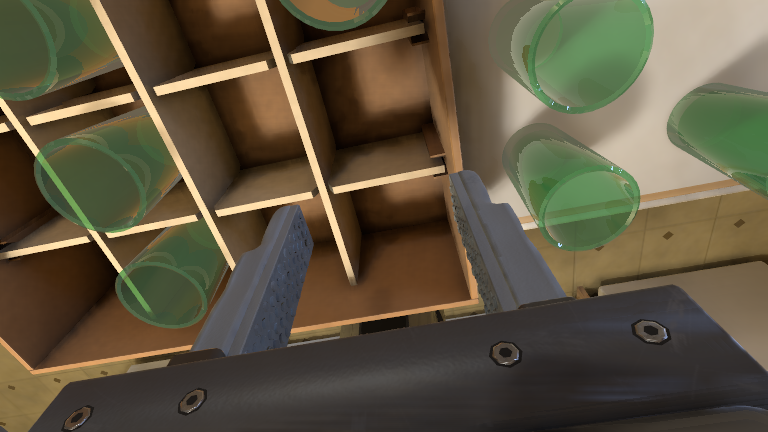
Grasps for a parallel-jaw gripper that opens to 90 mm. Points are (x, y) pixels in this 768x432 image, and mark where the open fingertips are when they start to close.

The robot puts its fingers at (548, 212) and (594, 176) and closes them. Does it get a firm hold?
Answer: No

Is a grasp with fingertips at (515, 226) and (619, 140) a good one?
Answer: Yes

